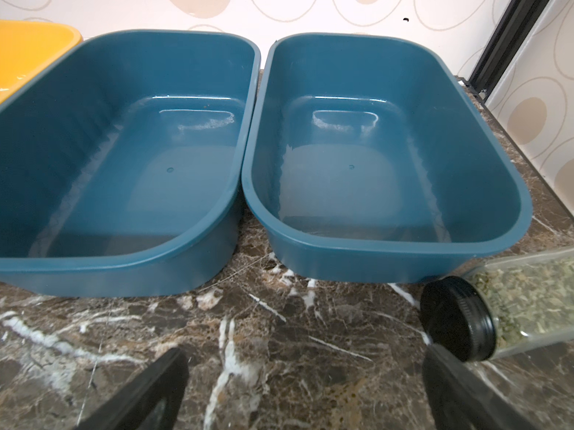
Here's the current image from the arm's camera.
Operator: Teleop check — nudging the hand 0.096 metres forward, would it still be short of the yellow box near [16, 58]? Reply YES or NO.
Robot: YES
Operator: is the gripper right of the yellow box near [16, 58]
Reply YES or NO.
Robot: YES
Operator: How far should the fingers shift up or down, in the wrist frame, to be in line with the yellow box near [16, 58] (metres)?
Robot: Roughly 0.112 metres up.
